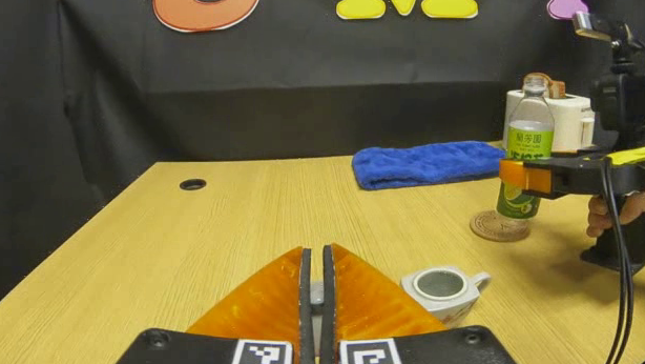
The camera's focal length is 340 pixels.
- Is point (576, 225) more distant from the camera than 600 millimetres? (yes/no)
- No.
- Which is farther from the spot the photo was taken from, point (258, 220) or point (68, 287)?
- Point (258, 220).
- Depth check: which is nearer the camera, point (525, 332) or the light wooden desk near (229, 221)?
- Point (525, 332).
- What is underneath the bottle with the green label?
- a round brown coaster
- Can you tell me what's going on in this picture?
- Over a light wooden table with a folded blue towel and a light-coloured mug, a gripper with orange fingers points forward while another gripper on the right, with a hand at it, reaches around a green-labelled bottle.
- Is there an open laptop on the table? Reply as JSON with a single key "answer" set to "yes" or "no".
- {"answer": "no"}
